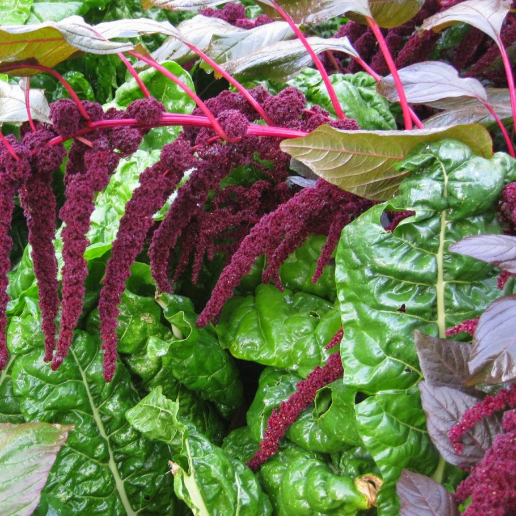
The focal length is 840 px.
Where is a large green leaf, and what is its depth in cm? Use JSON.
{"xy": [372, 154], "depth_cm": 62.5}
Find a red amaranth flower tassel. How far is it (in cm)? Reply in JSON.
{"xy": [136, 235], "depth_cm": 60.6}
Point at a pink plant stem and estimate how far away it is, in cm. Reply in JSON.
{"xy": [184, 122], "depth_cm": 63.3}
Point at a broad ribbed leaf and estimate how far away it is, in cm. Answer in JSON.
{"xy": [416, 265], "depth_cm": 64.3}
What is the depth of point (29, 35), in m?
0.56
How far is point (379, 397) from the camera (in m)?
0.64
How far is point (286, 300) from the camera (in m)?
0.82
